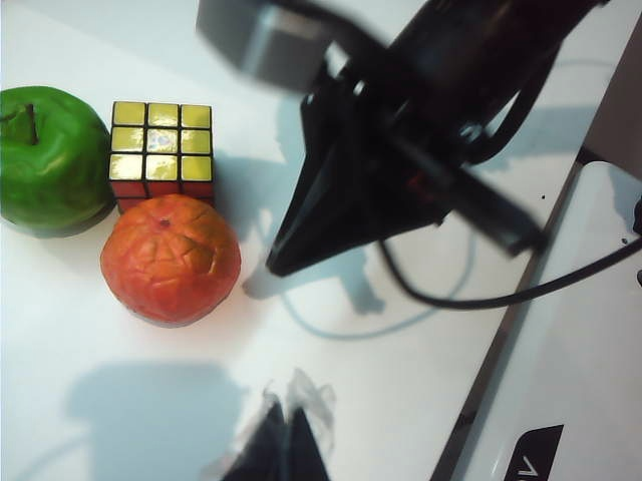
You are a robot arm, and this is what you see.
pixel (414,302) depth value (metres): 0.328
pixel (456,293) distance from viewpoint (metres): 0.338
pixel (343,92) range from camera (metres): 0.192
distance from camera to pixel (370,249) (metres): 0.338
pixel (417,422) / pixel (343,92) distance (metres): 0.212
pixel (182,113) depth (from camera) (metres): 0.282
